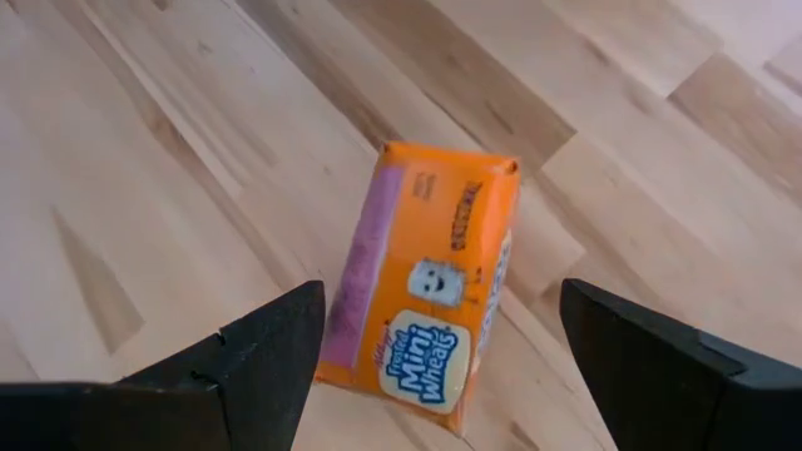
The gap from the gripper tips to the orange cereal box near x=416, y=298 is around 0.01 m.
